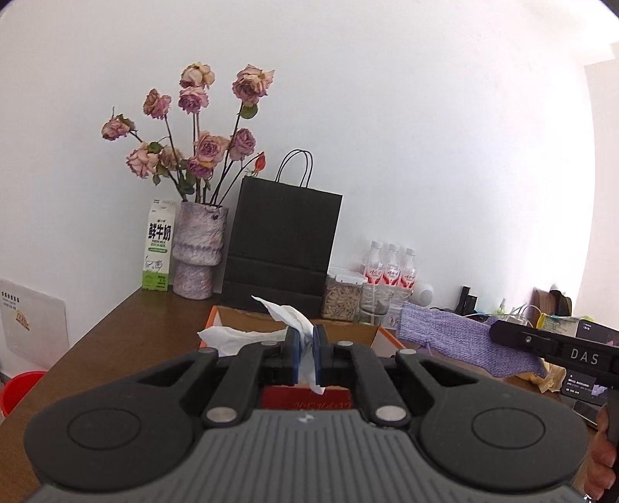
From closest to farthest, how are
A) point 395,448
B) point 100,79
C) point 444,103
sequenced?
point 395,448 < point 100,79 < point 444,103

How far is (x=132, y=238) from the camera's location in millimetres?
739

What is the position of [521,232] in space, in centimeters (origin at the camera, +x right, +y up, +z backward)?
(91.9, 11.3, -98.3)

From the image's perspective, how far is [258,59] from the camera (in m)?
0.712

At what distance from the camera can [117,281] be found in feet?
2.458

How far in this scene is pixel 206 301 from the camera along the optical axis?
701 mm

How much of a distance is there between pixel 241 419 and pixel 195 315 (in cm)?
60.4

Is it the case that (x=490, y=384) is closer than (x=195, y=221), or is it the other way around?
(x=490, y=384)

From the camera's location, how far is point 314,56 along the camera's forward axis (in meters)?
0.737

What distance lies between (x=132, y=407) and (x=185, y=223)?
26.13 inches

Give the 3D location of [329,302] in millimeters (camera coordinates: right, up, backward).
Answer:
(60, -115, -759)

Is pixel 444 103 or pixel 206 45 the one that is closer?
pixel 206 45

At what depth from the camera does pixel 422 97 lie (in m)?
0.816

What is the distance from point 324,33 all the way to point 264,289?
824mm

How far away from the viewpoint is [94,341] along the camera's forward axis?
372 mm

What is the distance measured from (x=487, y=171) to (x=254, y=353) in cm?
113.1

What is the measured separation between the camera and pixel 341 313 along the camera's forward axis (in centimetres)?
77.1

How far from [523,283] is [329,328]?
41.43 inches

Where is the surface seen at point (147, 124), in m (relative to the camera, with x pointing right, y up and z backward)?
(-0.471, 0.396, -0.690)

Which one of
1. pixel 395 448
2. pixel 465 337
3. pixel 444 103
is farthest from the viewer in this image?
pixel 444 103

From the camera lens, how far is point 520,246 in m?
0.993

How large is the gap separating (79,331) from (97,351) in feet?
2.006
